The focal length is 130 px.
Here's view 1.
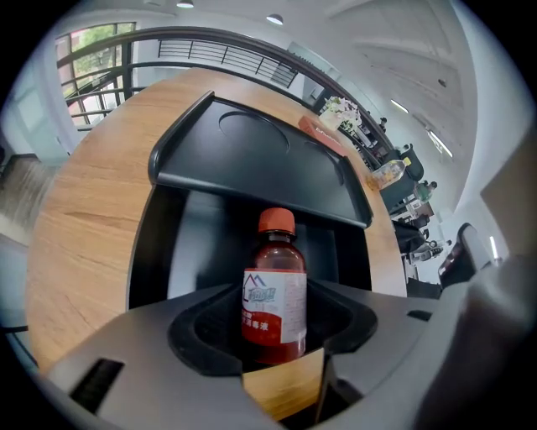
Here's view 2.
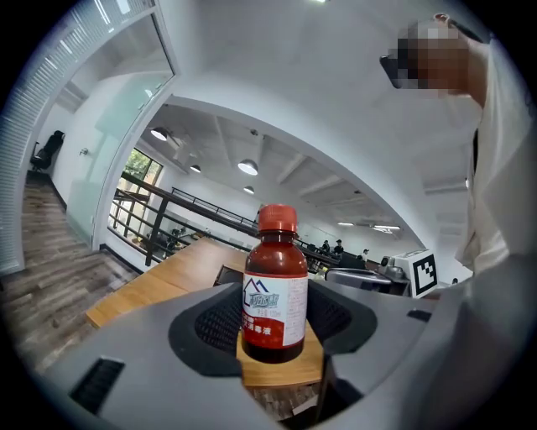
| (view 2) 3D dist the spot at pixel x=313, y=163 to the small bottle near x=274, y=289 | 4877 millimeters |
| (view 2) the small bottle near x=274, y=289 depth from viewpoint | 70 millimeters |
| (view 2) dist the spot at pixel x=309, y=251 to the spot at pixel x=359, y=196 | 4329 millimeters |
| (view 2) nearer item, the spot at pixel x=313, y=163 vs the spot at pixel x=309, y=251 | The spot at pixel x=309, y=251 |
